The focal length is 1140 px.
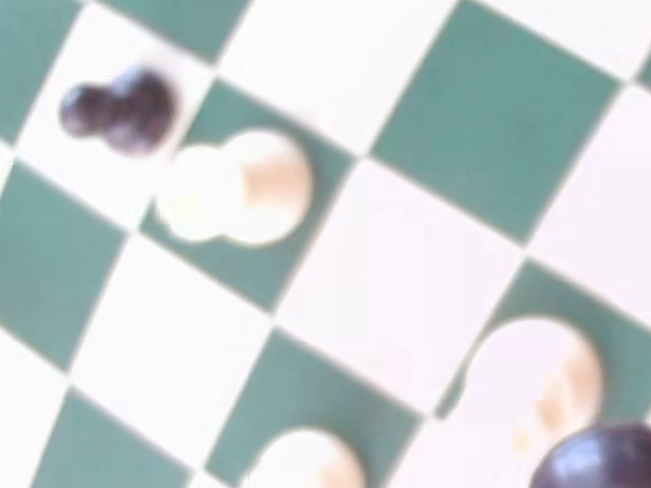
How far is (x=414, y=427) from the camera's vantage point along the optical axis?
220mm

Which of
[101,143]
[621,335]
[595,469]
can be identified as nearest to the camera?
[595,469]

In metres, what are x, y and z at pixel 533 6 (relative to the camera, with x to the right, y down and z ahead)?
(0.038, -0.046, 0.210)

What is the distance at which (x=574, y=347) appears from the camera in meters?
0.205

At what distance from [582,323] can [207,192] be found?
75mm

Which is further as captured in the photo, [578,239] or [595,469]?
[578,239]

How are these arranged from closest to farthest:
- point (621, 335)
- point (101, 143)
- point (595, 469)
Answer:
point (595, 469) < point (621, 335) < point (101, 143)

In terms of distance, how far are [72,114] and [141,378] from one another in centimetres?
6.1

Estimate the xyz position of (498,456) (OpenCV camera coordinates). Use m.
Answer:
(0.033, 0.041, 0.215)

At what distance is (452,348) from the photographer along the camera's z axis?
0.713ft

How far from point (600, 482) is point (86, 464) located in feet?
0.531

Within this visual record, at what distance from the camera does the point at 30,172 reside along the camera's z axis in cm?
24.4

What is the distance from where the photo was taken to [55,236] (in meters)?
0.243

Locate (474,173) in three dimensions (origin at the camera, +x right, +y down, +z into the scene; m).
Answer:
(0.028, -0.013, 0.215)

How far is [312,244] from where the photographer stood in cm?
22.5

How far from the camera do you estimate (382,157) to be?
22.0 centimetres

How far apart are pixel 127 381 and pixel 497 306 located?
0.270 ft

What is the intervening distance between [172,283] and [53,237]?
0.106 ft

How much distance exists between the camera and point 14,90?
0.245m

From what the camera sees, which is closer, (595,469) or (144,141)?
(595,469)

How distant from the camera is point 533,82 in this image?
210mm

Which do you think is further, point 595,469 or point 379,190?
point 379,190

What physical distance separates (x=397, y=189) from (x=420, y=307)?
23 mm
